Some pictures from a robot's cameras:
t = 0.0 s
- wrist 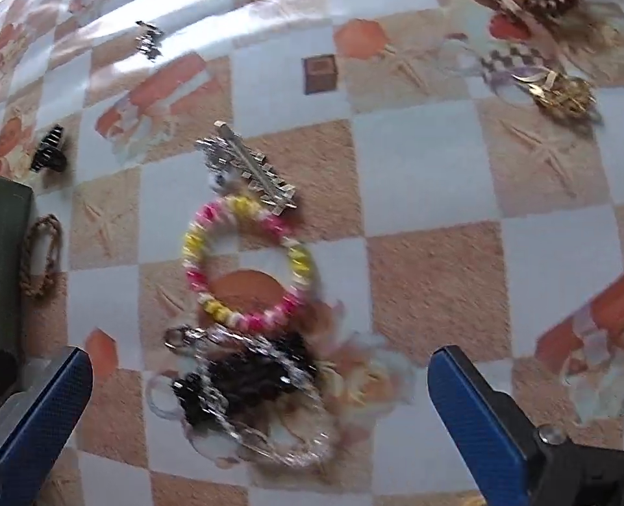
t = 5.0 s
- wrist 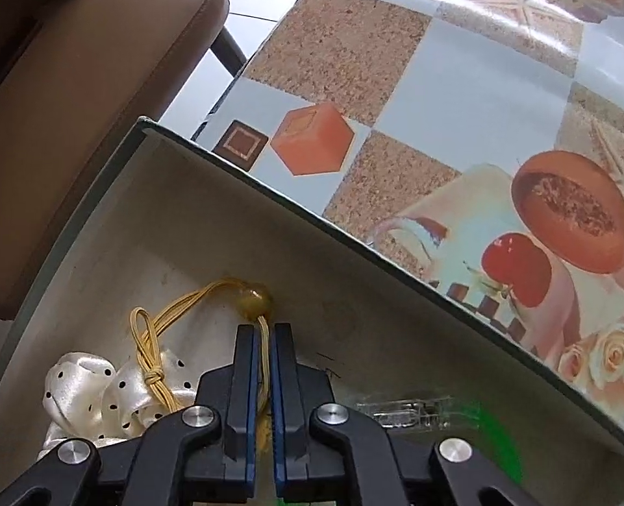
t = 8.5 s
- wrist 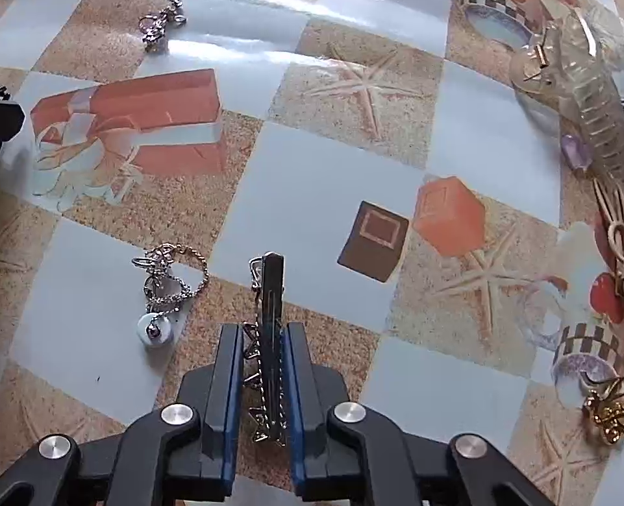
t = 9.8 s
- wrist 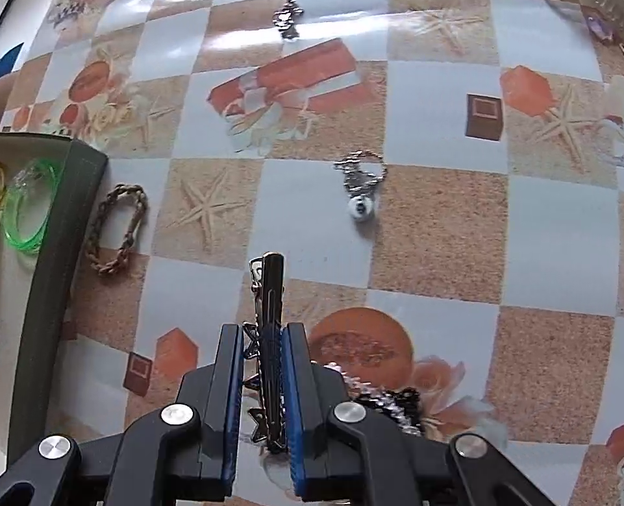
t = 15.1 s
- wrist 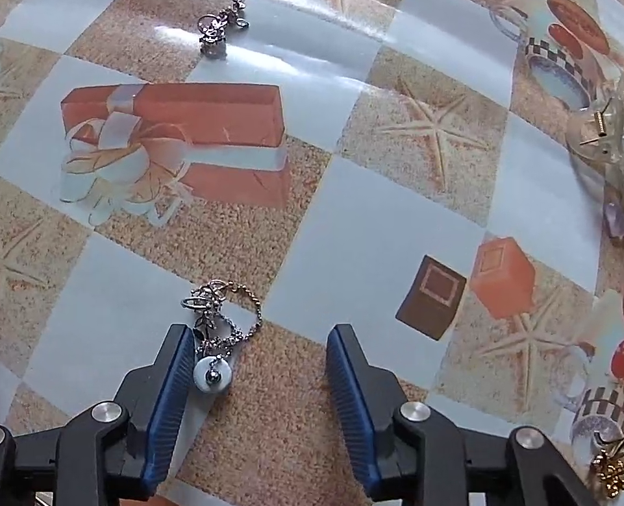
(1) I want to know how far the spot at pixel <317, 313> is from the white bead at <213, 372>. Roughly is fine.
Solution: 4 cm
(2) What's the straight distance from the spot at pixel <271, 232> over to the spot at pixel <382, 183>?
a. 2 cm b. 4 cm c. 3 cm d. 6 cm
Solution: b
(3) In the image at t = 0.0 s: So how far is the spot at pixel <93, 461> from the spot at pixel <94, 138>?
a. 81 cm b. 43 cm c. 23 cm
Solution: c
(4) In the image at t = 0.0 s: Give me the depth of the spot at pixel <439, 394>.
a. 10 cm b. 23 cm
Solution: a
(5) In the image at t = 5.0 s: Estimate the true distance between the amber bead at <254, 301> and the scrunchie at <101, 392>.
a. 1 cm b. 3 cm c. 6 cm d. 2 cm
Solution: c
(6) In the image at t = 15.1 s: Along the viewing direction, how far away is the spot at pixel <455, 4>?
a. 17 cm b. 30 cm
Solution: a
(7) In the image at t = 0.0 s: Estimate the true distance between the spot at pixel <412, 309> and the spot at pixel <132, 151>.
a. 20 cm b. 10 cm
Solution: a
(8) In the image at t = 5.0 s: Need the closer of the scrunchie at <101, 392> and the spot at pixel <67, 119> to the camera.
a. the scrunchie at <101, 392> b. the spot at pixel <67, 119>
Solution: a
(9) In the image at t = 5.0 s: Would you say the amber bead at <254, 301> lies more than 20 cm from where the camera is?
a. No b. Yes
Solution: a
